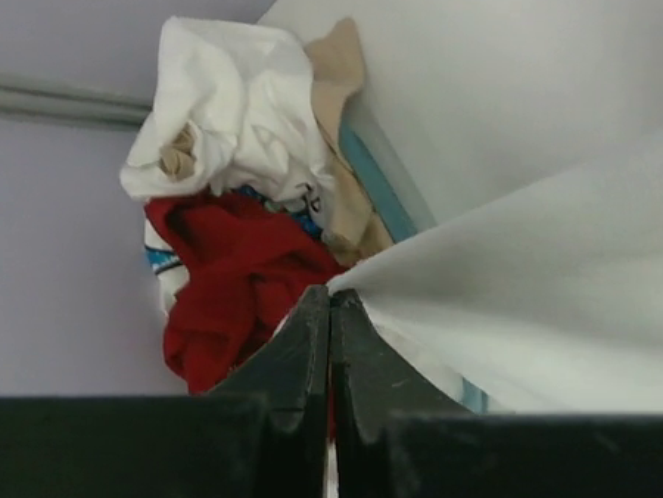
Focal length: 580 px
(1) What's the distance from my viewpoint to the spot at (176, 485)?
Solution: 32 millimeters.
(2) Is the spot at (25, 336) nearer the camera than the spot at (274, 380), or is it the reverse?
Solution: The spot at (274, 380).
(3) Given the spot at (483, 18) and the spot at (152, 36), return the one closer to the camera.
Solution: The spot at (483, 18).
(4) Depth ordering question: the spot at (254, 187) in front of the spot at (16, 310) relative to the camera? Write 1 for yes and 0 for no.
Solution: 0
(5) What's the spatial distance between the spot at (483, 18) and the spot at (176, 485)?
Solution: 520 millimeters.
